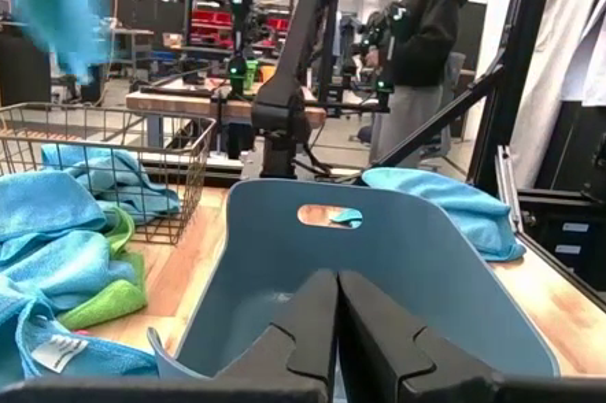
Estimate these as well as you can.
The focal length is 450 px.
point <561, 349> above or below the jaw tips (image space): Below
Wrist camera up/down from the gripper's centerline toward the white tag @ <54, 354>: Down
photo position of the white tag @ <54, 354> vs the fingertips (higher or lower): Lower
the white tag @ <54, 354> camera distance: 274 millimeters
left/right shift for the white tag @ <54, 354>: Left: 163 millimeters
